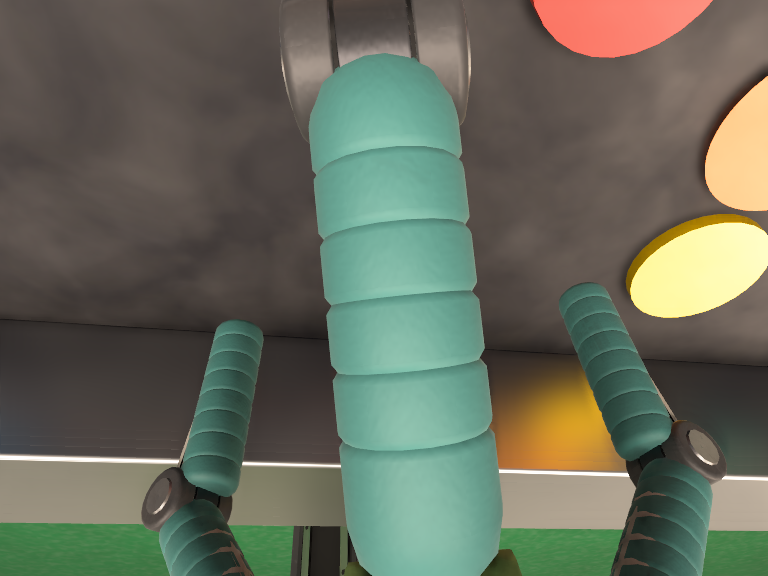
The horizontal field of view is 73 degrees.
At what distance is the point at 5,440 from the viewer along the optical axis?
0.177m

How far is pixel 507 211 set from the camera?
184 millimetres

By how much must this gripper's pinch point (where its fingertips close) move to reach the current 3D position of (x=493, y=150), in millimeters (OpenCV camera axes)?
(31, -31, 34)

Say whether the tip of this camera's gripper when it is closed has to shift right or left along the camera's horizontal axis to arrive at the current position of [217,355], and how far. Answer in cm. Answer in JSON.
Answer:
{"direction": "left", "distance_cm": 4.9}

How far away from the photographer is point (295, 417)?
0.200m

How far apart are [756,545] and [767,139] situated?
4001 millimetres

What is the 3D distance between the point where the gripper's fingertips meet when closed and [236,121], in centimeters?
6.5

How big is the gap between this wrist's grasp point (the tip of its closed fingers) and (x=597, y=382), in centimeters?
6.1

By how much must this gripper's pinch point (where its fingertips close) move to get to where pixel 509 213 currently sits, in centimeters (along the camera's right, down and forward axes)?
(4.1, -1.4, 5.2)

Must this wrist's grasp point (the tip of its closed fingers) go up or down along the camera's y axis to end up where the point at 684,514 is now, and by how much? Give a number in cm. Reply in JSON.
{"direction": "down", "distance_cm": 5.6}

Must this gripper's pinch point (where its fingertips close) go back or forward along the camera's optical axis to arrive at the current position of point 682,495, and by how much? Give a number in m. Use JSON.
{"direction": "back", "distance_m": 0.030}

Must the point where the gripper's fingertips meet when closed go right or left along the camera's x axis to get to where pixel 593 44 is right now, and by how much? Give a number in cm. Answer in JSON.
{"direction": "right", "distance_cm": 5.2}

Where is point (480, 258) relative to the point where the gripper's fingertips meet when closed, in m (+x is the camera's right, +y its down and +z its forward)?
(0.033, 0.002, 0.068)

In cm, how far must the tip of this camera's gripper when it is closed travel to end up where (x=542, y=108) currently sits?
6.5

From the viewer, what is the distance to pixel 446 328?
4.1 cm

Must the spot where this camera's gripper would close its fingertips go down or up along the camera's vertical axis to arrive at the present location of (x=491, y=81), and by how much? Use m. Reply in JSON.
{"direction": "up", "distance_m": 0.047}

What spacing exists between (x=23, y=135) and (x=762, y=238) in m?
0.252

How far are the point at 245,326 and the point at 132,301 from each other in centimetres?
8.6

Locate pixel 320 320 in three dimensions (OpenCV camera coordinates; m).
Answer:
(-0.027, 0.014, 0.222)

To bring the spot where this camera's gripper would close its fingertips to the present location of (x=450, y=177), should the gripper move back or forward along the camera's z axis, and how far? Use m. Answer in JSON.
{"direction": "back", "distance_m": 0.089}
